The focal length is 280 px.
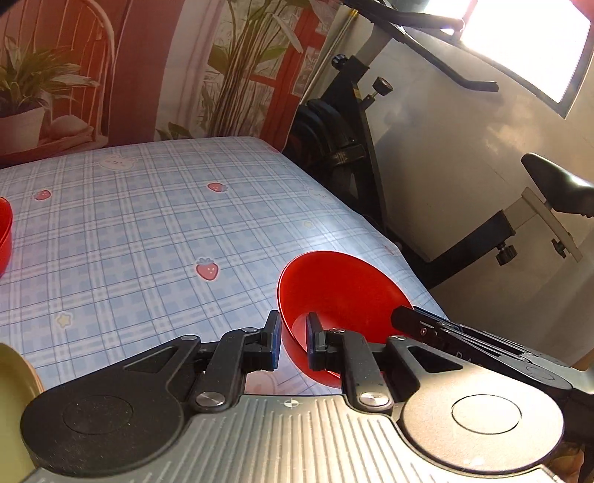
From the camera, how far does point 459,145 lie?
0.73m

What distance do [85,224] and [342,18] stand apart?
38.90 inches

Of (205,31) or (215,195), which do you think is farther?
(205,31)

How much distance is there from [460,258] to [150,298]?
62.7cm

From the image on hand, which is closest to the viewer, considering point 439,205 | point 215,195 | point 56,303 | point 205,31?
point 56,303

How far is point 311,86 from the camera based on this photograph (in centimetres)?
76.4

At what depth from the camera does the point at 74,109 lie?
360 millimetres

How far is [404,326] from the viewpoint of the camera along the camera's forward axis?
189mm

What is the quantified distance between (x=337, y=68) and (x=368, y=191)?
390 mm

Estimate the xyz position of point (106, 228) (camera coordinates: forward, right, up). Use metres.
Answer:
(0.267, -0.213, 0.027)

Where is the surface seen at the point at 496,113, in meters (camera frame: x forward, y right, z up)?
(0.597, 0.624, 0.421)

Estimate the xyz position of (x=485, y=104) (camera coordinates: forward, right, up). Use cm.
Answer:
(61.5, 59.9, 45.5)

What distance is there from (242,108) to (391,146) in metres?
0.57

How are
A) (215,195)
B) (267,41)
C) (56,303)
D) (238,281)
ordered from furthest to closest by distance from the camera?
1. (267,41)
2. (215,195)
3. (238,281)
4. (56,303)

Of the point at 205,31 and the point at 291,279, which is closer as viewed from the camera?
the point at 291,279

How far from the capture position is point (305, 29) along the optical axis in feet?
1.70

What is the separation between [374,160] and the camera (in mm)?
710

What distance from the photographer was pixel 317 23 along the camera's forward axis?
0.52 meters

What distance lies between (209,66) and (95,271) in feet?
1.61

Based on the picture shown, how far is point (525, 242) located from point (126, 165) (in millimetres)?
995

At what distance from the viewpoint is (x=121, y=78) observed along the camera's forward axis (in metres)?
0.39

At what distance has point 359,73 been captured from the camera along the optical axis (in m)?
0.65
